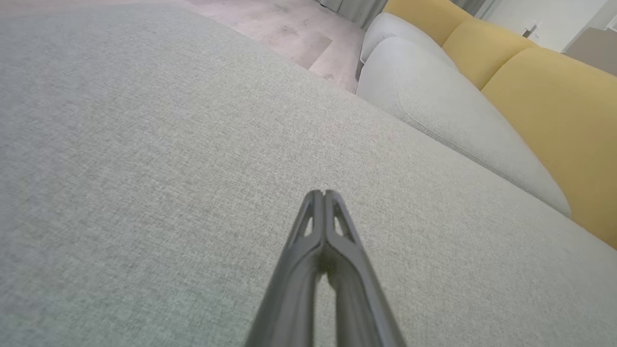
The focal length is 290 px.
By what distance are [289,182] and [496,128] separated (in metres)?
0.781

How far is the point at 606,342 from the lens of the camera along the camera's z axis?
233 millimetres

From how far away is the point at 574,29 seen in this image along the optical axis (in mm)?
1487

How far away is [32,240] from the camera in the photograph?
0.406ft

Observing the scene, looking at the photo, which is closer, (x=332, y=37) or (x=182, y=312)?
(x=182, y=312)

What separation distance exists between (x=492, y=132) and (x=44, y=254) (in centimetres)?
85.1

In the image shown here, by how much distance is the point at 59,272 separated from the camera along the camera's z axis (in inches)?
4.73

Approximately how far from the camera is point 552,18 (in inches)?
67.83

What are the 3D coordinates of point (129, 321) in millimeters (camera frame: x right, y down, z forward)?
(-74, 61, 119)

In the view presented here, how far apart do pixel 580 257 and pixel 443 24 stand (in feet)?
8.544

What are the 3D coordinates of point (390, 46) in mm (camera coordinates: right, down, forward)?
(359, -559, 1254)

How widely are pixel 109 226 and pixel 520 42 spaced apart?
194.1 cm

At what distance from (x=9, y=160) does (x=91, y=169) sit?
3.6 centimetres

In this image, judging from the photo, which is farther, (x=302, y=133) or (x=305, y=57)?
(x=305, y=57)

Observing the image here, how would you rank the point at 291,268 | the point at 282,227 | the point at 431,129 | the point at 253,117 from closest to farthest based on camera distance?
the point at 291,268
the point at 282,227
the point at 253,117
the point at 431,129

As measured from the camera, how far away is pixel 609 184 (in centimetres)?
66.6

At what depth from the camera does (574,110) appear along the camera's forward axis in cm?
87.9

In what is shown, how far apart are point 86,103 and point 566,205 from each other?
93.1cm

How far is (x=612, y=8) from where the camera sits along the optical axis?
134.9cm

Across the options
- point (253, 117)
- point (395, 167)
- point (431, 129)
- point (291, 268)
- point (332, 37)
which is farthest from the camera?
point (332, 37)

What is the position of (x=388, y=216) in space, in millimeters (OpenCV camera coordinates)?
(64, 34, 228)

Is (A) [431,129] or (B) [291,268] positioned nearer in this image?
(B) [291,268]

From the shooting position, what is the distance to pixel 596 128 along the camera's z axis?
0.774 meters
